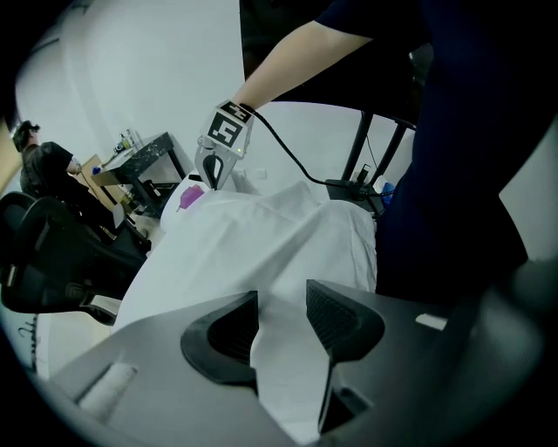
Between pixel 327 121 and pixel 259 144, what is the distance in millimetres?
487

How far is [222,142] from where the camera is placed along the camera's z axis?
0.21 metres

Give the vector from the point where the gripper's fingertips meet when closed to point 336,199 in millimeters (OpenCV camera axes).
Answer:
(262, -151, 488)

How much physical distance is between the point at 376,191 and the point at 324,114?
0.55 metres

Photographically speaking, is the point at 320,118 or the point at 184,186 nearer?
the point at 320,118

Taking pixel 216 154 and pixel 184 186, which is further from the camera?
pixel 184 186

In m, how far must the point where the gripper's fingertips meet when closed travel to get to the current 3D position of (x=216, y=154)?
0.28

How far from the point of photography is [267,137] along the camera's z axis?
82.0 cm

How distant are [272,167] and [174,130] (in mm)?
873

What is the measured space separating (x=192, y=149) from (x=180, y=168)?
275mm

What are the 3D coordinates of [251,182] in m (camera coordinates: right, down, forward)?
(-0.256, -0.343, 1.151)

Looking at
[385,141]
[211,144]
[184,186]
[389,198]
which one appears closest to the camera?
[211,144]

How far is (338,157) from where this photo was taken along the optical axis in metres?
0.87

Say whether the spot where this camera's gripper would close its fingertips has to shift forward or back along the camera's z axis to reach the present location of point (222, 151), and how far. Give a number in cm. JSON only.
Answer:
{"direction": "forward", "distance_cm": 14.0}

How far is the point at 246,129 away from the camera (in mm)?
194

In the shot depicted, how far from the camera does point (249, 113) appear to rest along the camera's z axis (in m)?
0.21

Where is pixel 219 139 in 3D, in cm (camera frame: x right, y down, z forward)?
(-11.1, -14.8, 20.6)

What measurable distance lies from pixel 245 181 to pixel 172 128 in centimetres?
78.0

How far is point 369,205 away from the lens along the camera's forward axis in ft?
1.86

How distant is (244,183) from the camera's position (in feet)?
3.84

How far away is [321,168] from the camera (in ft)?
3.17

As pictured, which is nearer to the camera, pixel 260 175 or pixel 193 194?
pixel 193 194

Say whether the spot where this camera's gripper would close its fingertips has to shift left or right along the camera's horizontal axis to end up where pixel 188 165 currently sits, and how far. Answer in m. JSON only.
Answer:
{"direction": "left", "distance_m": 0.863}

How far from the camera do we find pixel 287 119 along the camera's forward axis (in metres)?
0.71

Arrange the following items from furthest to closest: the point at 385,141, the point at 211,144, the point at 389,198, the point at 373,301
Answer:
the point at 385,141
the point at 389,198
the point at 211,144
the point at 373,301

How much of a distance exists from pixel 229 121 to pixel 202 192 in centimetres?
75.7

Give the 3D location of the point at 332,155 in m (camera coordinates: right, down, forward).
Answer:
(0.387, -0.469, 0.870)
